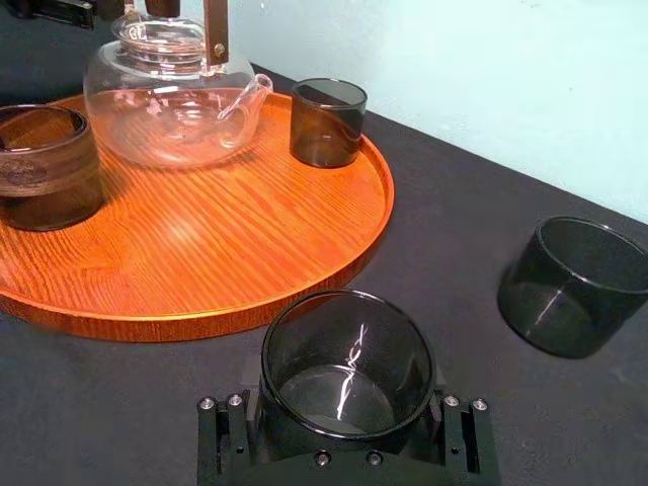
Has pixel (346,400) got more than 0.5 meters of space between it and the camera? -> No.
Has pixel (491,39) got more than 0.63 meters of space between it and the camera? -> No.
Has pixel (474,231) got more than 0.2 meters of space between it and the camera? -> Yes.
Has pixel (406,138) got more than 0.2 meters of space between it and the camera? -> Yes.
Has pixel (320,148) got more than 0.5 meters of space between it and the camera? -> No.
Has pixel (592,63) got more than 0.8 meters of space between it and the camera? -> No.
